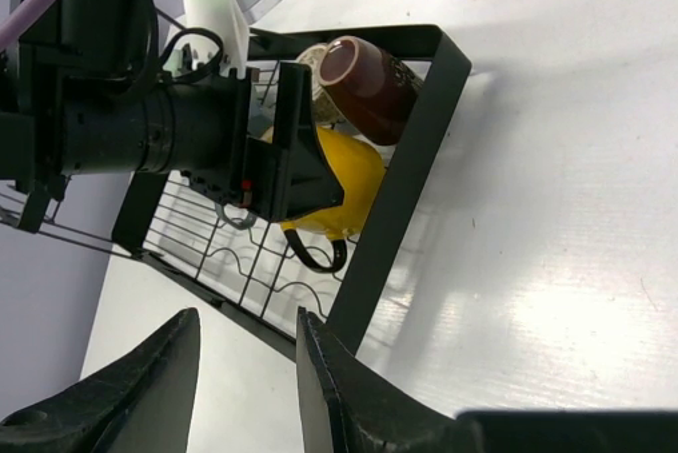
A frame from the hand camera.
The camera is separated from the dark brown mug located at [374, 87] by forty-one centimetres.
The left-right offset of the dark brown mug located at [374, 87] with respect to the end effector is nine centimetres to the right.
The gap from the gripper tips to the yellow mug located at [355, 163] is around thirty centimetres.
